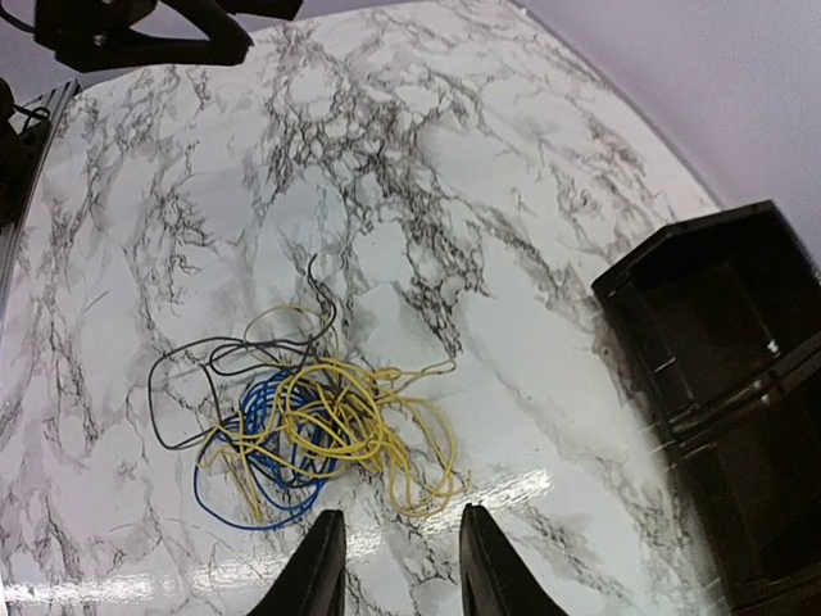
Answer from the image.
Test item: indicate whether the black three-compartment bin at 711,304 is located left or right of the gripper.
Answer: right
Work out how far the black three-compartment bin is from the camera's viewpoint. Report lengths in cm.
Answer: 30.5 cm
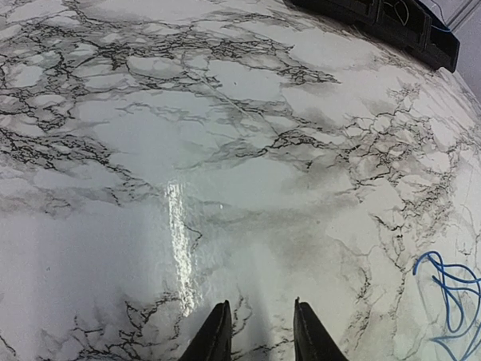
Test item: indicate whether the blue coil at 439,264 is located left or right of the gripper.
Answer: right
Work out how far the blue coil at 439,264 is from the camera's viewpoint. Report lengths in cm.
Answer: 17.5 cm
